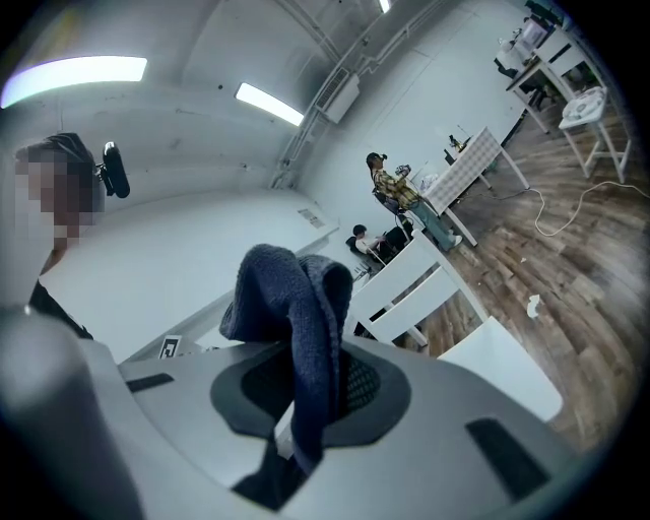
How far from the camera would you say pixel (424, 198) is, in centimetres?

approximately 139.1 centimetres

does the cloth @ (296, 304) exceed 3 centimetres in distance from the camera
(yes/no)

yes

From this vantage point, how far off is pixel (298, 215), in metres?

approximately 2.754 metres

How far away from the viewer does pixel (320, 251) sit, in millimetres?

approximately 2645 millimetres

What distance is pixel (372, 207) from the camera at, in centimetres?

approximately 296.9 centimetres

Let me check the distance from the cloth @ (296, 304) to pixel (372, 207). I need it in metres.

approximately 3.283 metres

